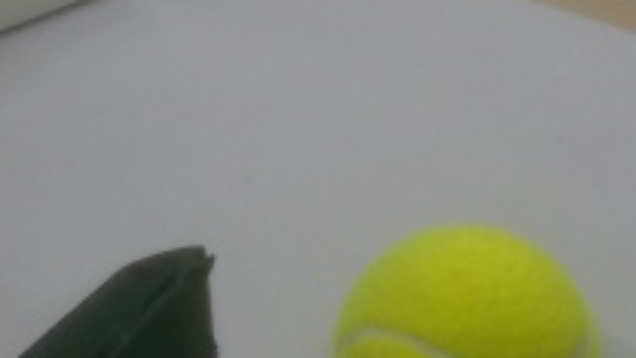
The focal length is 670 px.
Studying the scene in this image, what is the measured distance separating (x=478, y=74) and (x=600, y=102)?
6.3cm

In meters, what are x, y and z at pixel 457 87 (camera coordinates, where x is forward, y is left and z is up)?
(0.335, -0.071, 0.046)

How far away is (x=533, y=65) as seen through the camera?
348 mm

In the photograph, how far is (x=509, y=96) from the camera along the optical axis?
32.6 centimetres

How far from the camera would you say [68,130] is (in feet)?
1.059

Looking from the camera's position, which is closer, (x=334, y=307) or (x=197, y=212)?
(x=334, y=307)

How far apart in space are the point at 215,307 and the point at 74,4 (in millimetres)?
264

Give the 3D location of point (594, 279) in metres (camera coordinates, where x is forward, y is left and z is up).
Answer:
(0.229, -0.101, -0.036)

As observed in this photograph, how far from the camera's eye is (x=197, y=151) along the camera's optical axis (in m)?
0.305

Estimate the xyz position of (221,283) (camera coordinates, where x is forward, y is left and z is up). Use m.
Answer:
(0.242, 0.034, -0.038)

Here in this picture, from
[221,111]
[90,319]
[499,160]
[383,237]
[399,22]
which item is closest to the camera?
[90,319]

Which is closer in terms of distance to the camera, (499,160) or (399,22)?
(499,160)

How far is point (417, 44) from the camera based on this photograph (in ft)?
1.221

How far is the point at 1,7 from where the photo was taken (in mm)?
390

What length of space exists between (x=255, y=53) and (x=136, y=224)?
138mm

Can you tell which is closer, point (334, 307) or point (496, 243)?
point (496, 243)

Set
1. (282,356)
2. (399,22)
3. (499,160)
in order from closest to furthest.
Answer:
(282,356)
(499,160)
(399,22)

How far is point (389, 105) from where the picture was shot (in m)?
0.325

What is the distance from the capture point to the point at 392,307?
0.150 meters

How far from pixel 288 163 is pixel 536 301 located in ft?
0.547

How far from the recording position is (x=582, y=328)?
145 millimetres

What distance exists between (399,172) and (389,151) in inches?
0.65

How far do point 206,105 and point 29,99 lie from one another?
8.6 centimetres
